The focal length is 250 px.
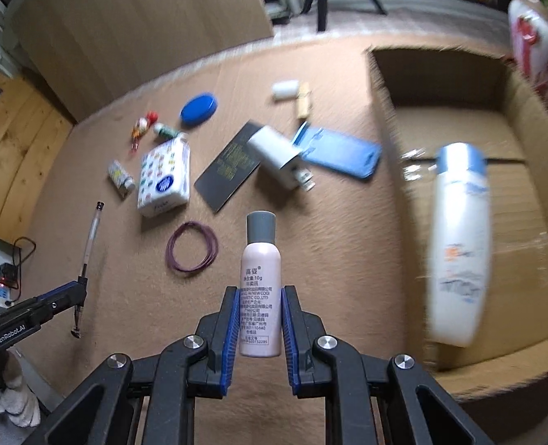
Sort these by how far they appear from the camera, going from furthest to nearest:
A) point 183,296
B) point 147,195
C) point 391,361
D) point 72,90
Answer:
point 72,90 → point 147,195 → point 183,296 → point 391,361

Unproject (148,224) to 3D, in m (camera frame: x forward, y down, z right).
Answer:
(0.247, 0.002, -0.133)

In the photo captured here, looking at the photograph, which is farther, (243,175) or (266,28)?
(266,28)

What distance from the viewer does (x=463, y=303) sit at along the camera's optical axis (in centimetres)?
10.8

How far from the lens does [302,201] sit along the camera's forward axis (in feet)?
0.670

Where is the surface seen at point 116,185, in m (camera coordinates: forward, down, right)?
(0.282, -0.050, -0.204)

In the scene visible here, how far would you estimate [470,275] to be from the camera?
11.2 cm

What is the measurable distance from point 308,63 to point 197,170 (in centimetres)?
19.8

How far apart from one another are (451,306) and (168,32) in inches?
20.74

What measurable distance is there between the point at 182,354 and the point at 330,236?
14.2cm

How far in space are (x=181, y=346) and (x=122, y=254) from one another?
0.723 feet

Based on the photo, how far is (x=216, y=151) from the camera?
258mm

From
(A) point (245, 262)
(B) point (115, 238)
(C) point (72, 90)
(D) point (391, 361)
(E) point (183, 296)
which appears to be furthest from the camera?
(C) point (72, 90)

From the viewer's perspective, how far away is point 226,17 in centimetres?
31.2

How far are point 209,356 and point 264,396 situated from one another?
0.379 ft

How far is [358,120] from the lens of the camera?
0.221 m

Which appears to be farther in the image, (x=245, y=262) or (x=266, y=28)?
(x=266, y=28)

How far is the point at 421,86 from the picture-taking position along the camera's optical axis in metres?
0.192

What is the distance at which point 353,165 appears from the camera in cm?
19.9

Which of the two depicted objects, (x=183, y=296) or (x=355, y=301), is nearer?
(x=355, y=301)

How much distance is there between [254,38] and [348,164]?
315mm

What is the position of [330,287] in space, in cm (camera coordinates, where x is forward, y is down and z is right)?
(17.1, 4.6, 4.0)

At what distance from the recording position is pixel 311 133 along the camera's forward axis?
22.5 centimetres
